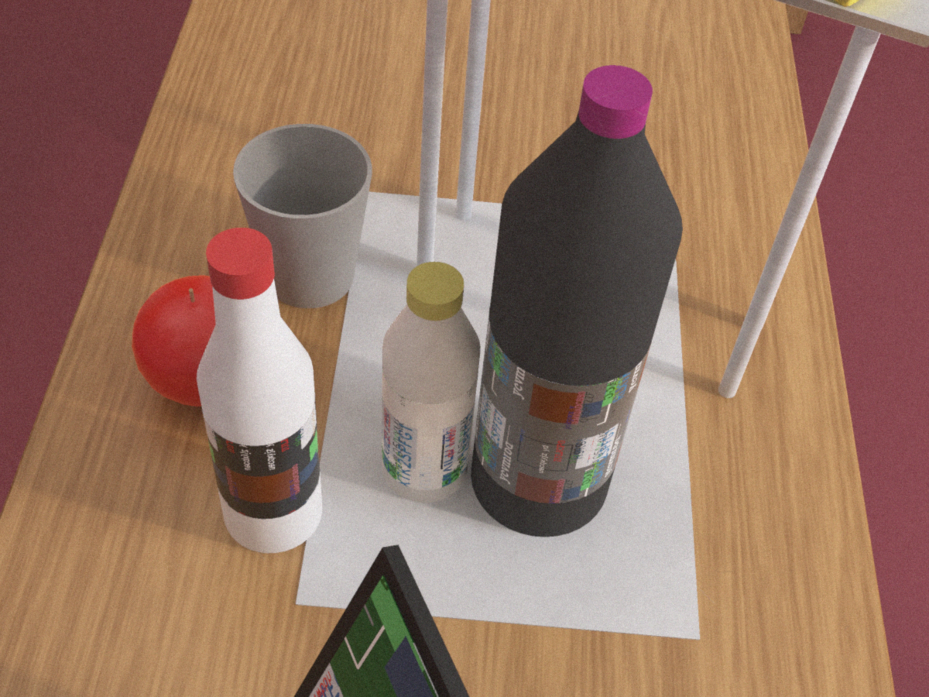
Query: How far does the camera sit from the bottle near column 573, row 312?
A: 22.0 inches
B: 8.2 inches
C: 36.0 inches
D: 13.4 inches
Result: A
Query: Which of point column 40, row 253 and the cup near column 306, row 187 is at the front, depth-wise?
A: point column 40, row 253
B: the cup near column 306, row 187
Result: B
Query: depth of point column 897, row 252
A: 72.4 inches
B: 34.3 inches
Result: A
